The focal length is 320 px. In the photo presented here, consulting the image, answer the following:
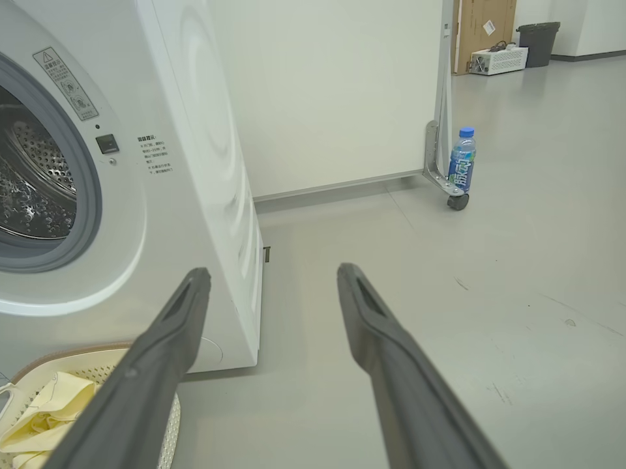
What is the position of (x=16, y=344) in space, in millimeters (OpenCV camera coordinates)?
(-534, 200, 518)

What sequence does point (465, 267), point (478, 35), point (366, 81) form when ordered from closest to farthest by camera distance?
1. point (465, 267)
2. point (366, 81)
3. point (478, 35)

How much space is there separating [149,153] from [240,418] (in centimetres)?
45.8

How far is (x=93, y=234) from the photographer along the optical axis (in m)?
0.436

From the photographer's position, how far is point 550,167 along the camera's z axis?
1180mm

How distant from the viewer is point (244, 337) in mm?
554

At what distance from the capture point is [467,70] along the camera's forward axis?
2521 mm

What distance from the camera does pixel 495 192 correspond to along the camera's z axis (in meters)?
1.090

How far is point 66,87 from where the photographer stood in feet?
1.082

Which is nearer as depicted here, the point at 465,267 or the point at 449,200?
the point at 465,267

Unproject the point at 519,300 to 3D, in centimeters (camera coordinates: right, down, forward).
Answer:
(42.3, 13.7, 71.6)

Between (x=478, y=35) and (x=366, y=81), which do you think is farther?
(x=478, y=35)

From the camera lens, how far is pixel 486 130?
155.6cm

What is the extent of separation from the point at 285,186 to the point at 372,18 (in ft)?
1.734

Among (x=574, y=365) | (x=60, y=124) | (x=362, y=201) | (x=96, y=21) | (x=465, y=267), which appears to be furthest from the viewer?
(x=362, y=201)

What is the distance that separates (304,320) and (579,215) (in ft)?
2.623

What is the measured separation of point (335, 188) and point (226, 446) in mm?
822

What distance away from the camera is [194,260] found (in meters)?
0.454

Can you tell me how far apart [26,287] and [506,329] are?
0.863m

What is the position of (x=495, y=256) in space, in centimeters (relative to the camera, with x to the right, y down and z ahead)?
(43.8, 5.4, 83.8)

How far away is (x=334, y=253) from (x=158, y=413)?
2.811 ft

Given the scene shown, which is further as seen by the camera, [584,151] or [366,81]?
[584,151]

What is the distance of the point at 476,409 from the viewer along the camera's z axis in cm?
53.7
